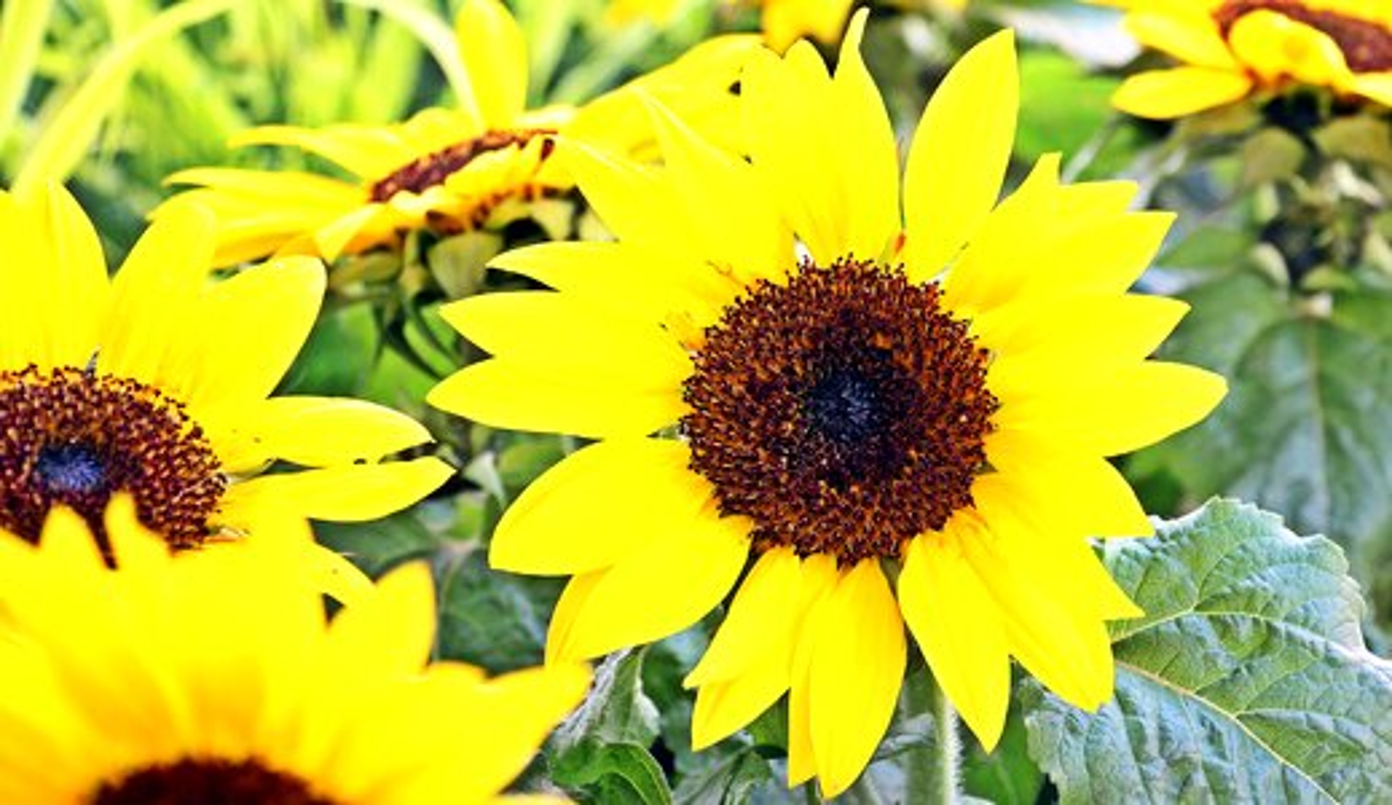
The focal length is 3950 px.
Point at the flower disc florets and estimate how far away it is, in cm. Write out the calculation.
Position in the image: (840, 411)
Edge pixels: (685, 398), (988, 419)
Apparent span = √((988 − 685)² + (419 − 398)²) = 304 px
Actual span ≈ 6.3 cm
Distance from the camera = focal length × actual span / apparent span = 3950 × 6.3 / 304 = 81.9 cm
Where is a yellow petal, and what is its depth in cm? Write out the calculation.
Position in the image: (553, 401)
Edge pixels: (430, 390), (685, 411)
Apparent span = √((685 − 430)² + (411 − 390)²) = 256 px
Actual span ≈ 5.3 cm
Distance from the camera = focal length × actual span / apparent span = 3950 × 5.3 / 256 = 81.8 cm
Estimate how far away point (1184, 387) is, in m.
0.783
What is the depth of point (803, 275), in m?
0.832
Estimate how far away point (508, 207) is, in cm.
94.2
